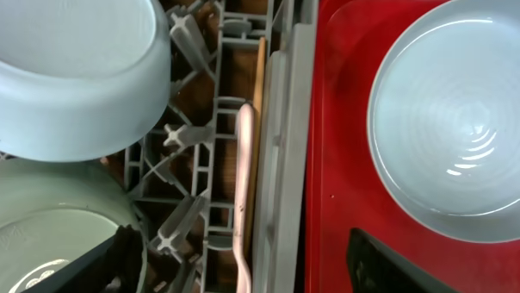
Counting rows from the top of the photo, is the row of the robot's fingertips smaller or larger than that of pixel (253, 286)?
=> The row number is smaller for the robot's fingertips.
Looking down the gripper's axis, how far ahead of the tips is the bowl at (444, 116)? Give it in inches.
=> Moving straight along its axis, the tool tip reaches the level of the bowl at (444, 116) after 5.5 inches.
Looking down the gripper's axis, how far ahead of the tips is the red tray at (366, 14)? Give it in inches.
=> Moving straight along its axis, the tool tip reaches the level of the red tray at (366, 14) after 6.9 inches.
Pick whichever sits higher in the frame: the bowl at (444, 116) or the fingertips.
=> In the frame, the bowl at (444, 116) appears higher than the fingertips.
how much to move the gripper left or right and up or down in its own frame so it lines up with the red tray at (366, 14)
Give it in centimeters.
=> Aligning the claw with the red tray at (366, 14) in the tool frame takes 9.7 centimeters right and 6.8 centimeters up.
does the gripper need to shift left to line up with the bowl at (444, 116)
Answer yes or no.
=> no
